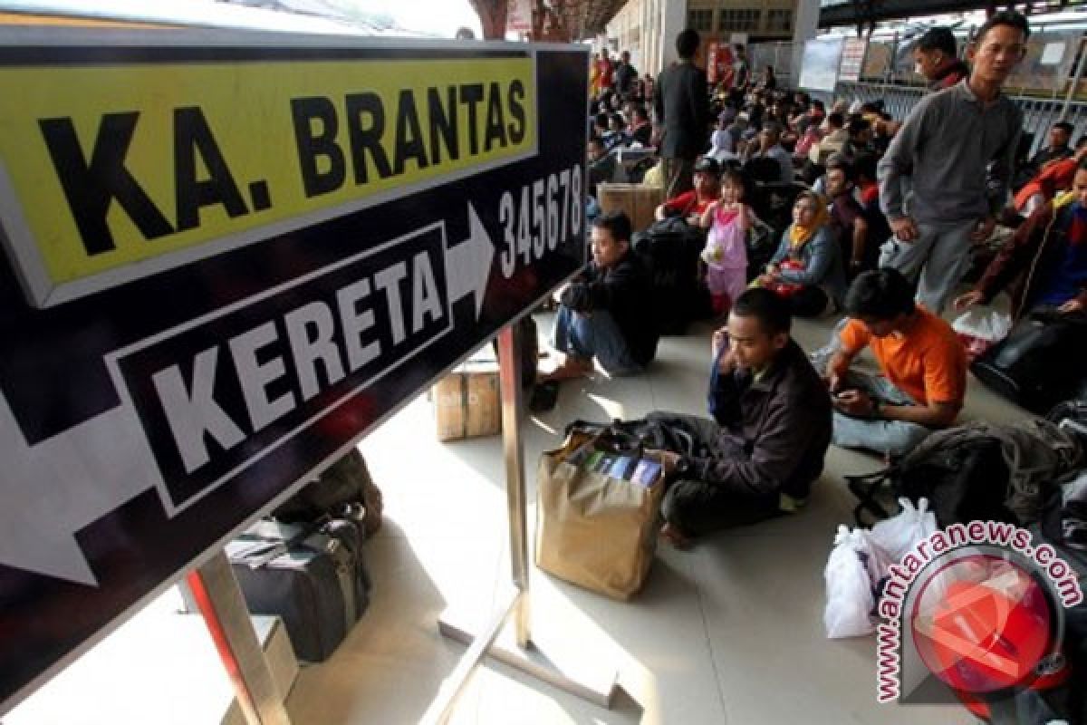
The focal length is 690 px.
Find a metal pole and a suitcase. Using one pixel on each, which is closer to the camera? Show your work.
Metal pole: pixel (515, 465), depth ≈ 168.8 cm
Suitcase: pixel (304, 579), depth ≈ 188.9 cm
Compare the depths: 168.8 < 188.9
Closer to the camera: metal pole
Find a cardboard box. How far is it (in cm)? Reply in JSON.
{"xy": [468, 401], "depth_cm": 288.4}
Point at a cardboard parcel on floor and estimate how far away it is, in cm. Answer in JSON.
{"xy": [597, 518], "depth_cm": 205.5}
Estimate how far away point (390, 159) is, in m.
0.969
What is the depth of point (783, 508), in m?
2.453
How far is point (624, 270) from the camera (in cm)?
329.9
